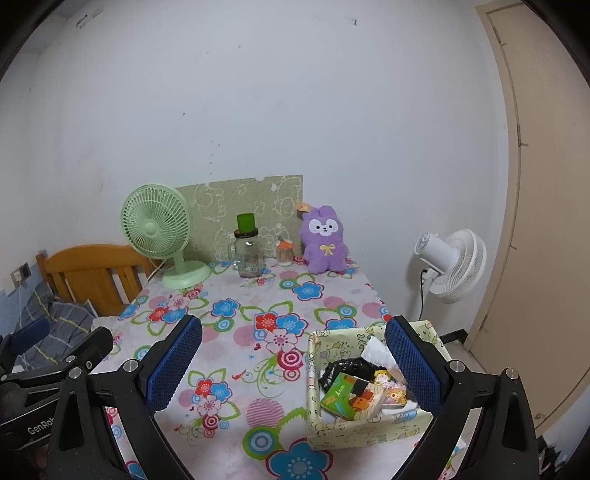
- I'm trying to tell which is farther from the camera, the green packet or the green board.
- The green board is more distant.
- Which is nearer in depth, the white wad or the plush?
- The white wad sits closer.
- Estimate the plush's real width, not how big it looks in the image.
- Approximately 126 millimeters.
